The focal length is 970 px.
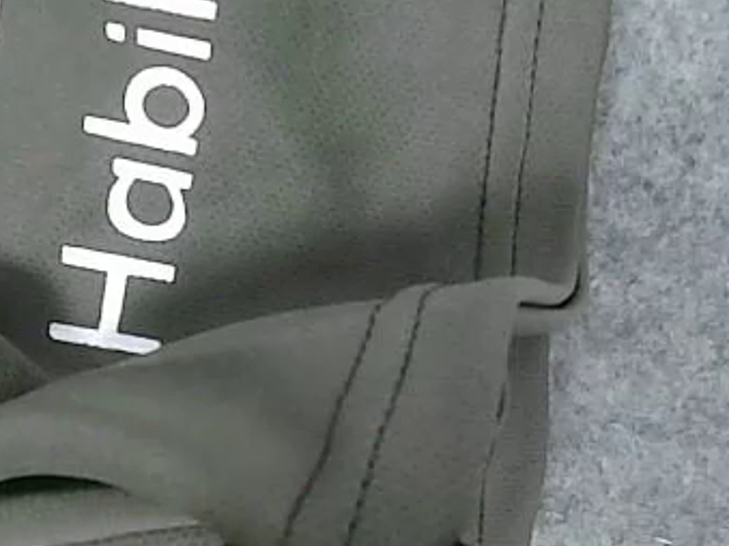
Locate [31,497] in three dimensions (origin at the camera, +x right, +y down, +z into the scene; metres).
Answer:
(-0.051, 0.035, 0.150)

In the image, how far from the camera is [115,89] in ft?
0.603

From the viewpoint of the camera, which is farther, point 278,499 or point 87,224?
point 87,224

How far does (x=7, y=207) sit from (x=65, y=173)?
12 millimetres

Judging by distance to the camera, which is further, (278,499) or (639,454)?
(639,454)

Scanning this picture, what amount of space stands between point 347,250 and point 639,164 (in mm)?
60

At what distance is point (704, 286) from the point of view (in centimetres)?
19.5

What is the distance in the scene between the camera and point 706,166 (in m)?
0.193

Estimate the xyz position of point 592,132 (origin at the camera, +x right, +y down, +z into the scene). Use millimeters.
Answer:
(44, -27, 188)

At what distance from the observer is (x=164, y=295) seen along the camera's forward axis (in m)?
0.186

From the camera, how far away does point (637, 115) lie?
191 millimetres

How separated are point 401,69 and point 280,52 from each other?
23 mm

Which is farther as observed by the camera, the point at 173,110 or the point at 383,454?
the point at 173,110

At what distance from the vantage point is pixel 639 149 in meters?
0.192

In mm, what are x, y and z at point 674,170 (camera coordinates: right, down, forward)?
(62, -20, 193)

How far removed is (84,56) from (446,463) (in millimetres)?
108

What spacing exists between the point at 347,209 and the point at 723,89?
78mm

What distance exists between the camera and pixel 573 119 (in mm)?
188

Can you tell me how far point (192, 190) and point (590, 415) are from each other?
90 mm

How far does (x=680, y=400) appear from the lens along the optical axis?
0.196m

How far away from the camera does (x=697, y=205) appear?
7.62 inches
